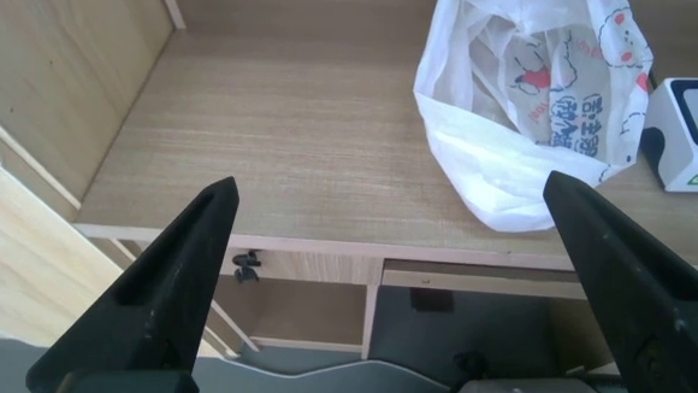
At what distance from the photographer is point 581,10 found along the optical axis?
458mm

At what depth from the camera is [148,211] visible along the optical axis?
39.3 centimetres

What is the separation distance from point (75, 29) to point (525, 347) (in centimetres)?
109.0

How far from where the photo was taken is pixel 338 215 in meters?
0.39

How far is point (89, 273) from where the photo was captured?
496 millimetres

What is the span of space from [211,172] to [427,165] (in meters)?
0.23

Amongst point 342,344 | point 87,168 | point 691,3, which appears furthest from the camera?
point 342,344

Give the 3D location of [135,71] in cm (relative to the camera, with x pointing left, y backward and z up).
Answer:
(25.9, -47.6, 15.1)

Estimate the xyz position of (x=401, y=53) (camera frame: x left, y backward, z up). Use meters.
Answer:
(-0.072, -0.538, 0.195)

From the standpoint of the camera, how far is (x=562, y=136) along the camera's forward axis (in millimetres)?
440

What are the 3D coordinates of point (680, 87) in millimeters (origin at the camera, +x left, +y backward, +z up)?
(-352, -411, 116)

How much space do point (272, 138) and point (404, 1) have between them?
0.33 meters

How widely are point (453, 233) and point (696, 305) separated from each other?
12.19 inches

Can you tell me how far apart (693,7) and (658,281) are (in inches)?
30.89

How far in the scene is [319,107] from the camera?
47.6cm

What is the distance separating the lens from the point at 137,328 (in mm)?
75

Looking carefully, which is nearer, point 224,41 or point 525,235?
point 525,235

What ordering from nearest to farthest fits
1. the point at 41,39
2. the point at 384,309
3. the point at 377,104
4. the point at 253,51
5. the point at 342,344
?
the point at 41,39 → the point at 377,104 → the point at 253,51 → the point at 342,344 → the point at 384,309

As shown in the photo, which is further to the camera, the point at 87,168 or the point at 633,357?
the point at 87,168

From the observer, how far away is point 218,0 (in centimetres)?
60.1

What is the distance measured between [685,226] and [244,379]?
2.978ft

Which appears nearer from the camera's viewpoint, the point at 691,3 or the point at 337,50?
the point at 337,50

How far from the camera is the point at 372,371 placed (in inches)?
37.54
